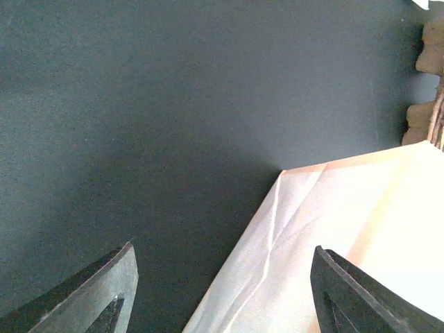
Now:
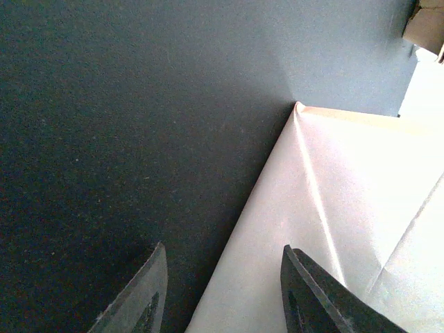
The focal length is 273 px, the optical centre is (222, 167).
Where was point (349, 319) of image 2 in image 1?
on the gripper
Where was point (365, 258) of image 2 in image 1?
hidden
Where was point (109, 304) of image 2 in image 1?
on the gripper
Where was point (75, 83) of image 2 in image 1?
[192, 169]
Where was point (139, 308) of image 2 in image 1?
on the gripper
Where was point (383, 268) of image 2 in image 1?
hidden
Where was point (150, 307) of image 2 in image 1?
on the gripper
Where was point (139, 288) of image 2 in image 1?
on the gripper
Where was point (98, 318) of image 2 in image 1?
on the gripper
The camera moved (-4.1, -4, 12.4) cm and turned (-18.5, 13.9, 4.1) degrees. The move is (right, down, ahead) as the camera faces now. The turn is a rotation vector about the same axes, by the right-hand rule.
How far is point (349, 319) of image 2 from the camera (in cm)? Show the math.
Same point in image 1: it moves with the camera, so can't triangulate
Depth ≈ 5.4 cm
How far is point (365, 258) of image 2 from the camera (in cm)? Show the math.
Same point in image 1: hidden, so can't triangulate
Depth ≈ 11.5 cm
